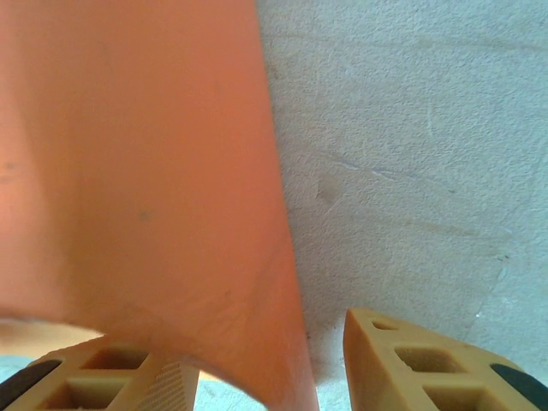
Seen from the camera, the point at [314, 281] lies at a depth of 10.2 centimetres.
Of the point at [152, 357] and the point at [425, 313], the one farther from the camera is the point at [425, 313].
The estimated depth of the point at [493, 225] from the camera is 8.3 centimetres.
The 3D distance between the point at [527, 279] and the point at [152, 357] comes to 9.0 centimetres.
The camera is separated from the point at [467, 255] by 8.7 centimetres.
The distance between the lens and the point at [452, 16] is 7.6 centimetres.
